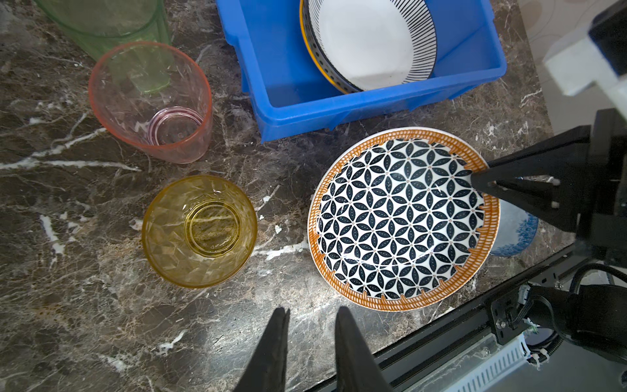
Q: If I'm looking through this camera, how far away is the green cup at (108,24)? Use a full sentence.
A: Relative to the camera, the green cup at (108,24) sits at a depth of 17.0 centimetres.
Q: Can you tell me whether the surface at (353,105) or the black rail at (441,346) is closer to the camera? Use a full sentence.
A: Weighing the surface at (353,105) against the black rail at (441,346) for camera distance, the nearer is the surface at (353,105).
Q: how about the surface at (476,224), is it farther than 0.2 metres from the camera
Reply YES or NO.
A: YES
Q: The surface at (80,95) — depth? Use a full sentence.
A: The distance between the lens and the surface at (80,95) is 23.3 centimetres.
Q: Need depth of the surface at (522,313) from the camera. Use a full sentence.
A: Seen from the camera, the surface at (522,313) lies at a depth of 38.0 centimetres.
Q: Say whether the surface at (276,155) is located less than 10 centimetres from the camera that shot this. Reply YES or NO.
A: NO
